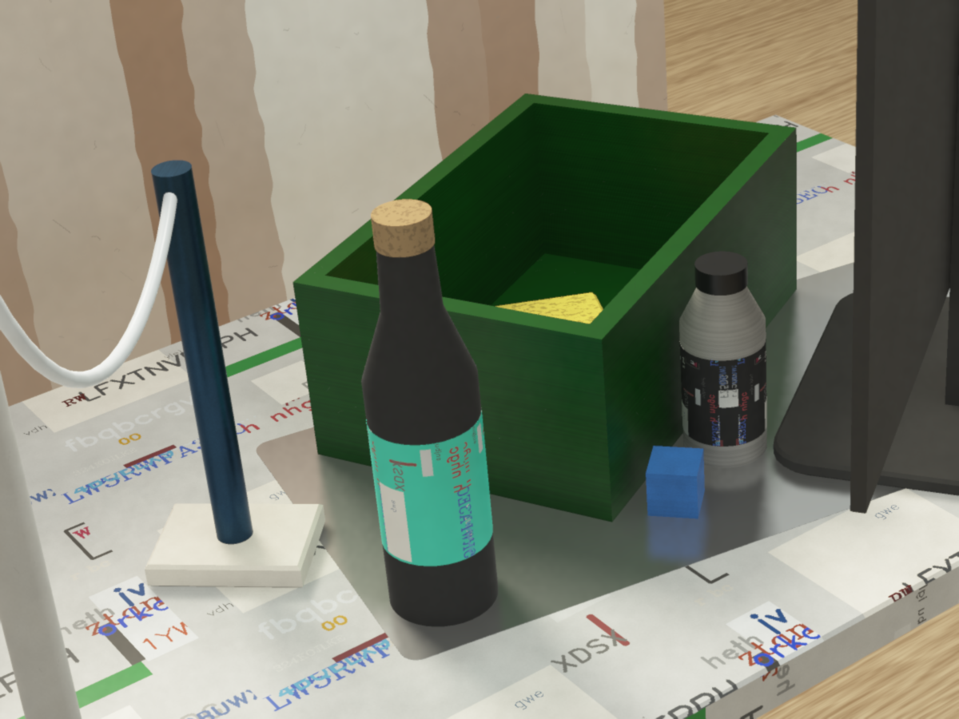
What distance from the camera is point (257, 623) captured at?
3.487 feet

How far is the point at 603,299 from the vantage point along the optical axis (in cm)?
134.5

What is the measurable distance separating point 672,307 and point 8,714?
1.429 ft

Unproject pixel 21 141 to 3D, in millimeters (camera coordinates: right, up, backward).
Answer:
(-326, 155, -1395)

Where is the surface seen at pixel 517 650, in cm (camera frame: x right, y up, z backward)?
(2.0, -15.2, -102.4)

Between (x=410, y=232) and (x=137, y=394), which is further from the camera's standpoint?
(x=137, y=394)

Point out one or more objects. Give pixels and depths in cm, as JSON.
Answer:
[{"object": "bottle", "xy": [723, 364], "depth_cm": 112.2}]

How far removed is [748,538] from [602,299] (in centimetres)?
29.6

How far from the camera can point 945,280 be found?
3.714 feet

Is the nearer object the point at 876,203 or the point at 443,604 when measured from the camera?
the point at 876,203

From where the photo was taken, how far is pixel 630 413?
111.3 cm

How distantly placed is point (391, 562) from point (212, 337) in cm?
15.3

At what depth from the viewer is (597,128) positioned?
1.34 meters

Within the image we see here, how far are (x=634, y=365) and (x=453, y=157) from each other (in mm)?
248

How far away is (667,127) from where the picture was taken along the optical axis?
4.308ft

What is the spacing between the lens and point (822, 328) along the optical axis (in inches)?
50.84

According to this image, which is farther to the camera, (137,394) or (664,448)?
(137,394)

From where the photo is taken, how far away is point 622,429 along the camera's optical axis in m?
1.11
